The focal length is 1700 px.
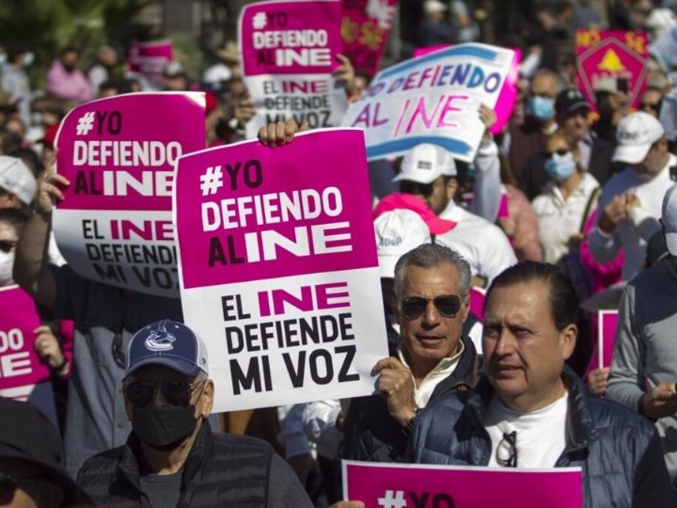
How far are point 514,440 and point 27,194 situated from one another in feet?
16.5

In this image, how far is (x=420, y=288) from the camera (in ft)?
17.3

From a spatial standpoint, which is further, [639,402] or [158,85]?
[158,85]

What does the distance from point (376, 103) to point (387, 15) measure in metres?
2.75

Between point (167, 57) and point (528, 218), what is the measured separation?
34.9ft

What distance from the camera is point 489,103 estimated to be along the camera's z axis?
9.03 m

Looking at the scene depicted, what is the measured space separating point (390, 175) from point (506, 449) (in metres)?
5.38

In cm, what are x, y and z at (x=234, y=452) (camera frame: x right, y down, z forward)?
(-28, 54, 459)

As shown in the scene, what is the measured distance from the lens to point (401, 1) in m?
32.5

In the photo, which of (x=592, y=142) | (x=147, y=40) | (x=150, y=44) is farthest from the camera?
(x=147, y=40)

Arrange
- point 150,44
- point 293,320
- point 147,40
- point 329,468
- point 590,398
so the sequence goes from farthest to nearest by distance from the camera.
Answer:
1. point 147,40
2. point 150,44
3. point 329,468
4. point 293,320
5. point 590,398

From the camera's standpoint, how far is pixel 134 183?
21.7ft

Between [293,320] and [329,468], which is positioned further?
[329,468]

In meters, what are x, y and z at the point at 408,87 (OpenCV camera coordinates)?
(0.39, -0.91, 9.35)

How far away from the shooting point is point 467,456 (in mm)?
4348

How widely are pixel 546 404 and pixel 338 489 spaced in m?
2.04

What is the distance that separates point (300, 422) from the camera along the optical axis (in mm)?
7143

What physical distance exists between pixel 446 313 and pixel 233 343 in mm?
844

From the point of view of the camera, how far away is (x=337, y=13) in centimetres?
988

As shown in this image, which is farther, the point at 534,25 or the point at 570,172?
the point at 534,25

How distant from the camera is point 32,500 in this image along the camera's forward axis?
382 centimetres

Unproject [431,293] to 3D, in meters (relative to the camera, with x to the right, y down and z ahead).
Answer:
(0.29, 0.12, 5.26)

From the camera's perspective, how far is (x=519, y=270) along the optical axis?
4.44m
